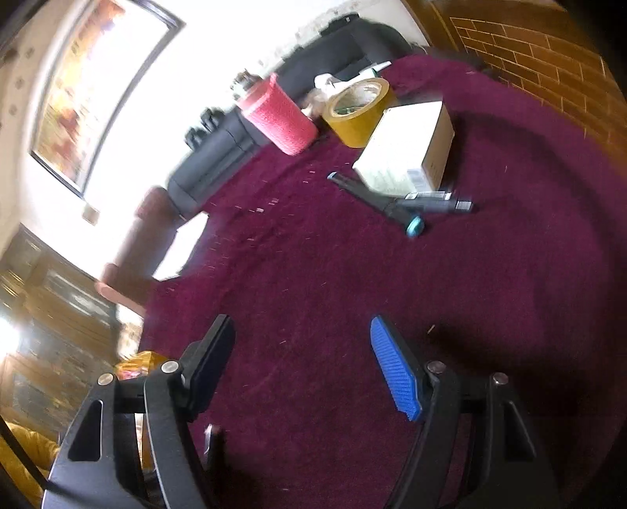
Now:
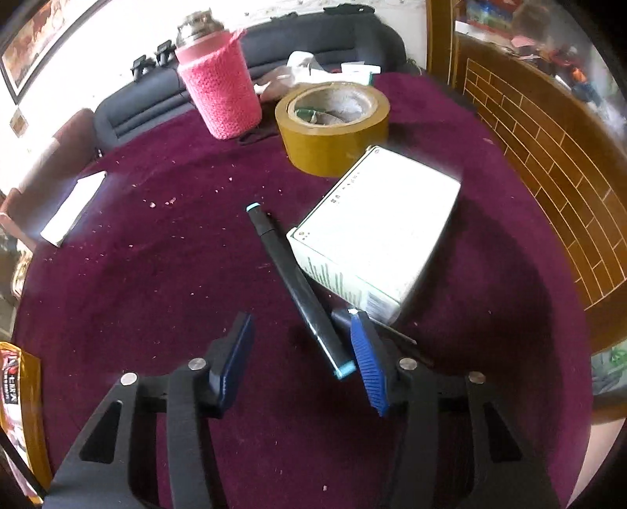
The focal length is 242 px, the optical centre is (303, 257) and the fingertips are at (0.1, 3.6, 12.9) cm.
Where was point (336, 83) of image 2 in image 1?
[352, 85]
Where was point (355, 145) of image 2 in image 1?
[377, 113]
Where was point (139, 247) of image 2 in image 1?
[257, 236]
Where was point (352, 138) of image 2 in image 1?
[374, 110]
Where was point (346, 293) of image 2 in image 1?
[399, 184]
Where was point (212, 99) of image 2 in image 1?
[278, 127]
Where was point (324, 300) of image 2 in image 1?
[390, 198]
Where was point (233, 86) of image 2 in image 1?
[288, 113]
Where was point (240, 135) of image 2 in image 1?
[307, 146]
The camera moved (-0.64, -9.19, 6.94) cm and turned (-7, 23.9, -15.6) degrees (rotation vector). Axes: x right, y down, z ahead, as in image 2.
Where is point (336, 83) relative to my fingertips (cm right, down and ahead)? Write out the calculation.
In image 1: (352, 85)
Lens distortion: too large to triangulate
Estimated depth: about 19.9 cm
Right of the camera: about 3.4 cm
Down from the camera: about -17.9 cm
From the fingertips = (right, down, depth) - fingertips = (3.4, -17.9, 19.9) - (0.1, 3.6, 12.9) = (3.3, -21.5, 7.0) cm
Is that point where the fingertips would close? no
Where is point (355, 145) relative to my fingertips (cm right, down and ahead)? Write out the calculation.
In image 1: (377, 113)
Lens distortion: too large to triangulate
Estimated depth: about 17.2 cm
Right of the camera: about 4.1 cm
Down from the camera: about -8.8 cm
From the fingertips = (right, down, depth) - fingertips = (4.1, -8.8, 17.2) - (0.1, 3.6, 12.9) = (4.0, -12.4, 4.3) cm
Is that point where the fingertips would close? no
